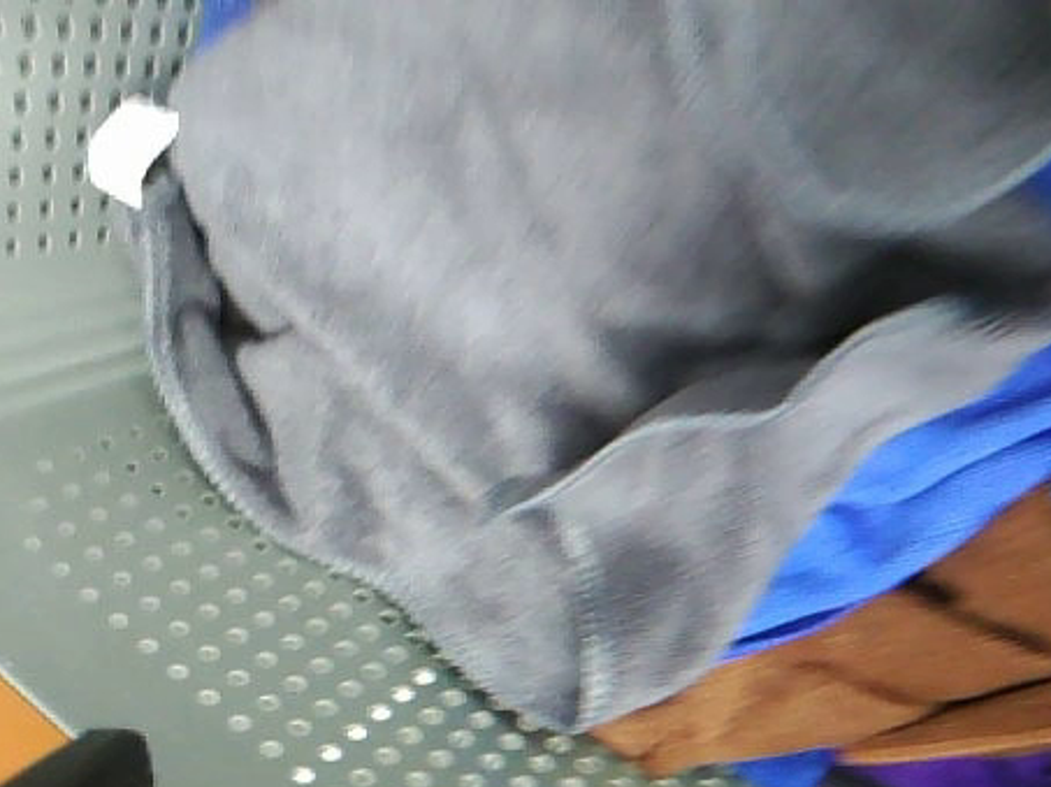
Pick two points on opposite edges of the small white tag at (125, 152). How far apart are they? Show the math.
Real span: about 2.8 cm
Edges: (105, 193), (151, 99)
Span in pixels = sqrt((151 - 105)^2 + (193 - 99)^2) = 105 px
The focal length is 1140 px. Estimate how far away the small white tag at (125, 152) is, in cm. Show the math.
Distance from the camera = focal length * real span / span in pixels = 1140 * 2.8 / 105 = 30.4 cm
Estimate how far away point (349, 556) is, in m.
0.328
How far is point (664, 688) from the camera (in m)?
0.277
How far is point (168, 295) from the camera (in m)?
0.303
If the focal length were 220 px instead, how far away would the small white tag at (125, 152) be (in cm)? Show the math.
Distance from the camera = focal length * real span / span in pixels = 220 * 2.8 / 105 = 5.9 cm
